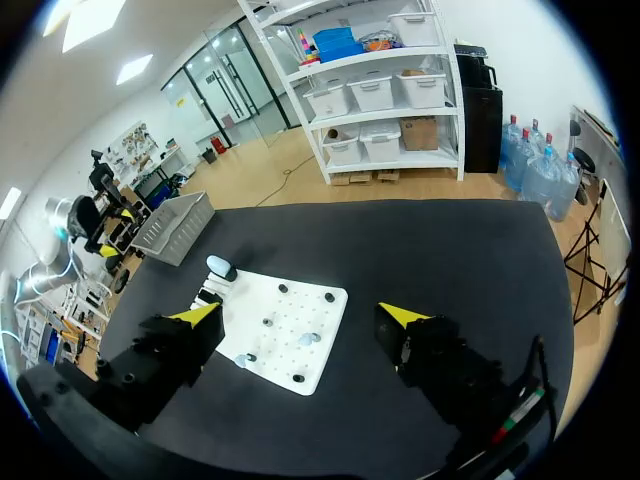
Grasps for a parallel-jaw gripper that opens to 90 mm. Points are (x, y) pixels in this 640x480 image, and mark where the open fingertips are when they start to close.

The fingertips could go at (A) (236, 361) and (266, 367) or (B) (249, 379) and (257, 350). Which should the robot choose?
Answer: A

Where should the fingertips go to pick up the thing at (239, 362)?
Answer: [[236, 366], [266, 364]]

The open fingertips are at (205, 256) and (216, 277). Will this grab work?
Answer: No

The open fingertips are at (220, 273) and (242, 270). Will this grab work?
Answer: No

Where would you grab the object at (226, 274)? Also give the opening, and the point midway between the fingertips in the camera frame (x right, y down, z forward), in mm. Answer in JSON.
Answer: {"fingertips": [[218, 281], [230, 261]], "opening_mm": 48, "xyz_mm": [-157, 72, 376]}

